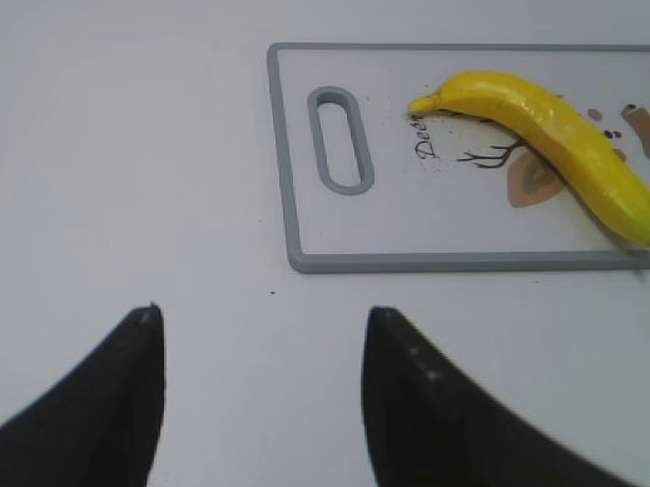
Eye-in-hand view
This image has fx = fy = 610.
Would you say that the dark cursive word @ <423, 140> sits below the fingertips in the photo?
No.

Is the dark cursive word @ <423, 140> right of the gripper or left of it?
Right, judging by the image.

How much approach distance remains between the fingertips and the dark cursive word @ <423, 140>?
About 0.350 m, forward only.

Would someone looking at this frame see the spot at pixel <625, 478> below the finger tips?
Yes.

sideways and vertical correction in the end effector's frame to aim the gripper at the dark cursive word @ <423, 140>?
Move the gripper 0.126 m to the right and 0.055 m down.

